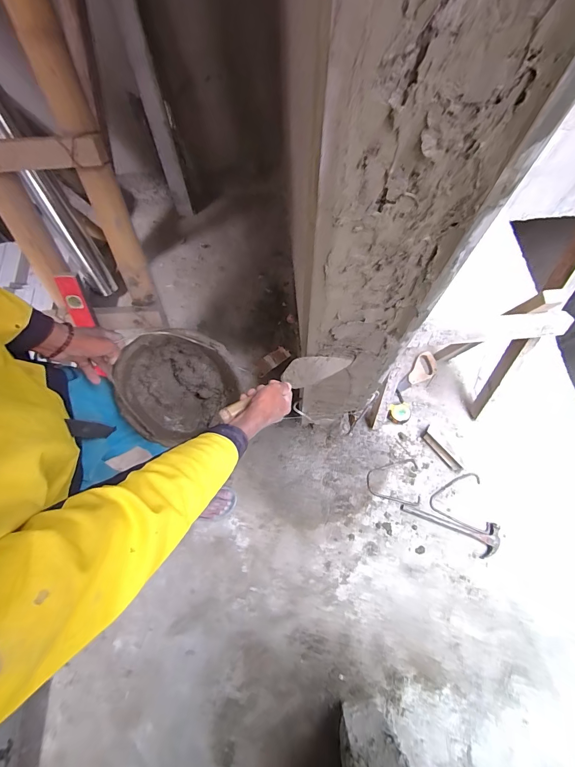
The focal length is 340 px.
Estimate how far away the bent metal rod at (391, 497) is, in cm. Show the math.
Endpoints: (371, 495), (419, 495)
Actual size: about 17.5 cm
Size in pixels = 419 - 371 = 48 px
Distance from the camera = focal length * actual size / size in pixels = 340 * 17.5 / 48 = 124.0 cm
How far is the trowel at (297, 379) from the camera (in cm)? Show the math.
Endpoints: (218, 415), (352, 358)
Actual size: about 27.8 cm
Size in pixels = sqrt((352 - 218)^2 + (415 - 358)^2) = 146 px
Distance from the camera = focal length * actual size / size in pixels = 340 * 27.8 / 146 = 64.7 cm
